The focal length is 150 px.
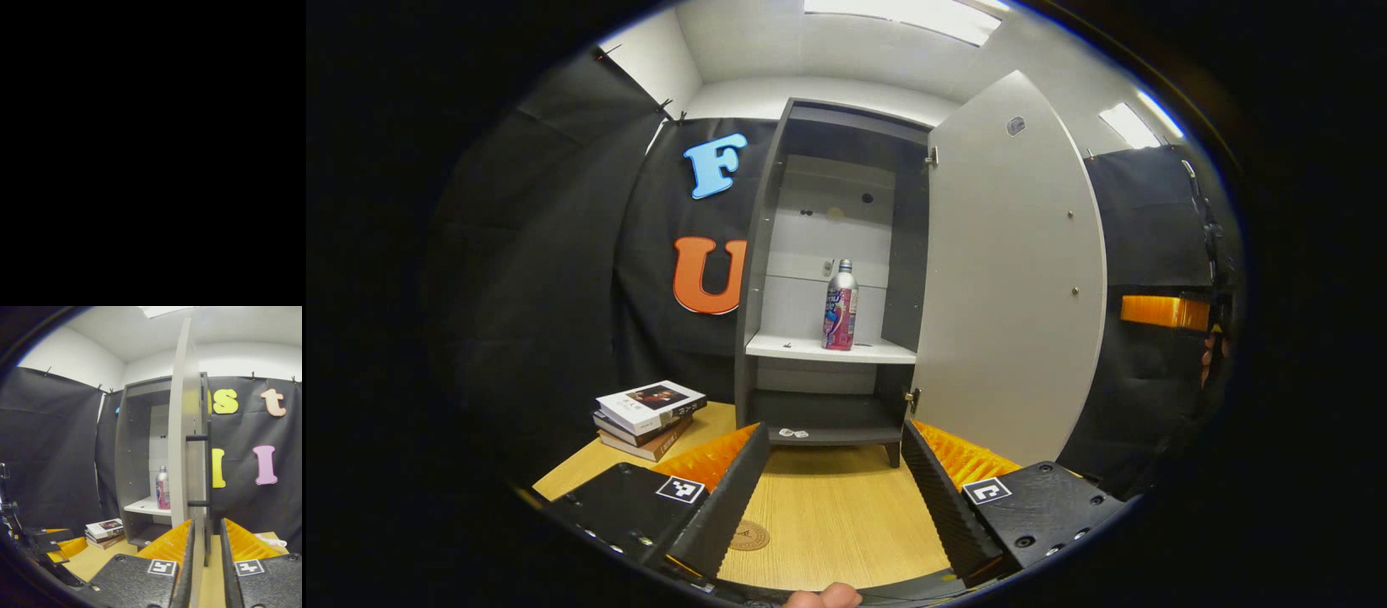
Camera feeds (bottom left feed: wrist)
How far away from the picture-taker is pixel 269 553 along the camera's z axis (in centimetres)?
5.3

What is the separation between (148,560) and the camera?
68mm

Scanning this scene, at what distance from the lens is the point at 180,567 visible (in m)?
0.064

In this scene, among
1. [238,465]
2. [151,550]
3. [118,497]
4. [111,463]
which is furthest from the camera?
[111,463]

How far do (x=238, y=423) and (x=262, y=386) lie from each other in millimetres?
443

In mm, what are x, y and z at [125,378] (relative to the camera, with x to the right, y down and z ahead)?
(-389, -1039, 1588)

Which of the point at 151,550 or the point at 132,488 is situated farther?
the point at 132,488

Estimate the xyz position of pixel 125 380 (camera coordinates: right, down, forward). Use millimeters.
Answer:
(-378, -993, 1578)

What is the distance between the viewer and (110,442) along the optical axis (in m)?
1.220

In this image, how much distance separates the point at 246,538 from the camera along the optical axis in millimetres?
77

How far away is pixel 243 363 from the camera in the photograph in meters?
0.926

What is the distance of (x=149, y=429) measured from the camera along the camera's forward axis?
33.13 inches

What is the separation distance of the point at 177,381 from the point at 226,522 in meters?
0.182

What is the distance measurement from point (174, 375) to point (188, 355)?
0.254ft

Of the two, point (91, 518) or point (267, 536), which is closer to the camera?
point (267, 536)

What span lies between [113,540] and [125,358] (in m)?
2.146

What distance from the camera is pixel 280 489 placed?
2.252 ft

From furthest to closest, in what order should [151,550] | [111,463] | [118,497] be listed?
[111,463]
[118,497]
[151,550]

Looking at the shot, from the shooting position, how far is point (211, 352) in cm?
111.0

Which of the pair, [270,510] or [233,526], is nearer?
[233,526]

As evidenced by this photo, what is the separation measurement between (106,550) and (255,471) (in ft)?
3.527

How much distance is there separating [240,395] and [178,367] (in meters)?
1.057

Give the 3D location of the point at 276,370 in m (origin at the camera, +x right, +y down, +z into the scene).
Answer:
(0.956, -0.904, 0.754)
